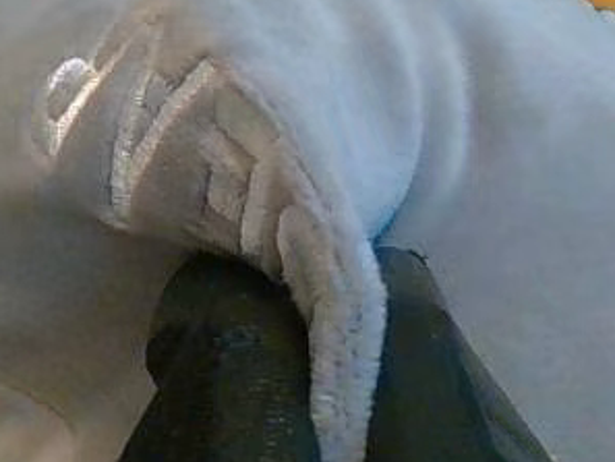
Tell me the distance between the surface at <106, 158> and the surface at <560, 253>. (Unit: millimetres) Leave out the unit. 62
Is it the surface at <133, 274> or the surface at <278, 243> that's farther from the camera? surface at <133, 274>
Estimate how far from the lens the surface at <191, 17> is. (Unit: millimetres) Leave out the unit. 90
In this picture, how far from the camera is the surface at <560, 253> in millimetres? Leave out the unit. 117
The surface at <361, 407> — depth in millimetres? Leave out the unit. 64
If I'm looking through this camera, how far away is the surface at <96, 94> in millimetres? Leave out the unit. 93
